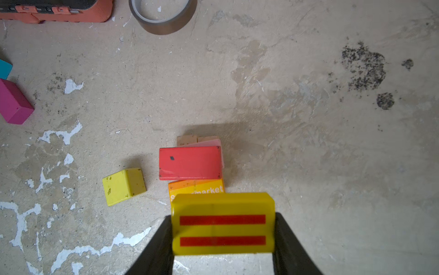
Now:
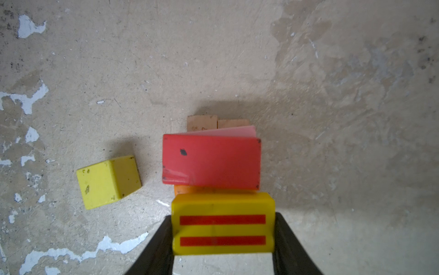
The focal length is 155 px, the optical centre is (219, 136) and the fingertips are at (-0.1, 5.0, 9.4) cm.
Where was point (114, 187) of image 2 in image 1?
[127, 188]
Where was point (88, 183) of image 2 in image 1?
[110, 186]
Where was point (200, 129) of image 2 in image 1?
[185, 144]
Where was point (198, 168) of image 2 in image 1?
[182, 167]
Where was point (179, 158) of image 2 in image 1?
[169, 162]
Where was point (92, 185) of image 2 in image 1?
[112, 188]
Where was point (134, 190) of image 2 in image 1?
[141, 192]
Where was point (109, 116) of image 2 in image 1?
[124, 141]
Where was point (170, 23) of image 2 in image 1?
[165, 77]
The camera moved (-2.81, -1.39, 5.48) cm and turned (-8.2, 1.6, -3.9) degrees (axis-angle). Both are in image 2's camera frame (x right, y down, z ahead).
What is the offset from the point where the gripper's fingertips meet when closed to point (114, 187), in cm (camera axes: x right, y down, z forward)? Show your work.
Same point in image 1: (127, 188)
Lens distortion: small
Corrected for the turn = (127, 188) rotated by (8.2, -1.6, 3.9) degrees = (122, 159)
Disparity in y = 159 - 187 = -28 px
Pixels from centre = 159 - 136 = 23 px
Depth = (focal length × move down - pixels from centre × move ahead) / disparity = (155 × (-1.39) - 23 × 5.48) / (-28) = (-215.45 - 126.04) / (-28) = -341.49 / (-28) = 12.2 cm
Right of the camera ≈ -8.3 cm
Down from the camera ≈ 3.7 cm
Offset = (right, down, depth) - fingertips = (-8.3, 3.7, 12.2) - (-0.1, 5.0, 9.4) = (-8.2, -1.3, 2.8) cm
Would the fingertips close on that exact spot? no
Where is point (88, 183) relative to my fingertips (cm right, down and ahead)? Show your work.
Same point in image 1: (110, 186)
Lens distortion: small
Corrected for the turn = (110, 186) rotated by (8.2, -1.6, 3.9) degrees = (105, 156)
Disparity in y = 156 - 183 = -27 px
Pixels from centre = 156 - 136 = 20 px
Depth = (focal length × move down - pixels from centre × move ahead) / disparity = (155 × (-1.39) - 20 × 5.48) / (-27) = (-215.45 - 109.6) / (-27) = -325.05 / (-27) = 12.0 cm
Right of the camera ≈ -10.1 cm
Down from the camera ≈ 3.4 cm
Offset = (right, down, depth) - fingertips = (-10.1, 3.4, 12.0) - (-0.1, 5.0, 9.4) = (-10.0, -1.6, 2.6) cm
Would the fingertips close on that exact spot? no
